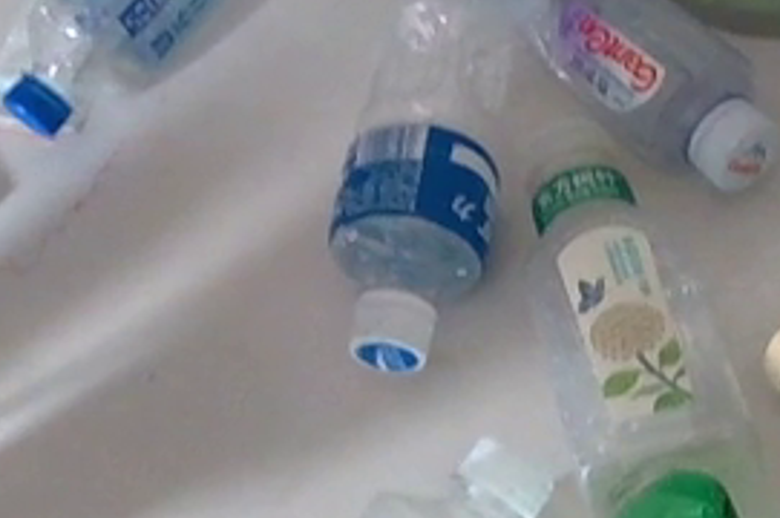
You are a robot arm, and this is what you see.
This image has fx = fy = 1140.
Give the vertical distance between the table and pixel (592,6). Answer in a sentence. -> Pixel (592,6) is 51 mm above the table.
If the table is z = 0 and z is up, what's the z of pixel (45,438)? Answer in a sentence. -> Pixel (45,438) is 0 mm above the table.
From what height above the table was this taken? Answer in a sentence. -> The camera is 384 mm above the table.
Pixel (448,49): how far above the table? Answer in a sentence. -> Relative to the table, the height of pixel (448,49) is 42 mm.
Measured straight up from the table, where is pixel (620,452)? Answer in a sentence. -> Measured up from the table, pixel (620,452) is at 62 mm.
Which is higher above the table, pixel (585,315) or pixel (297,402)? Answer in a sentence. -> Of pixel (585,315) and pixel (297,402), pixel (585,315) is higher.
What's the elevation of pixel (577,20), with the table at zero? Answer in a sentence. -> Relative to the table, the height of pixel (577,20) is 51 mm.
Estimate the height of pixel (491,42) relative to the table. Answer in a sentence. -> Measured up from the table, pixel (491,42) is at 39 mm.
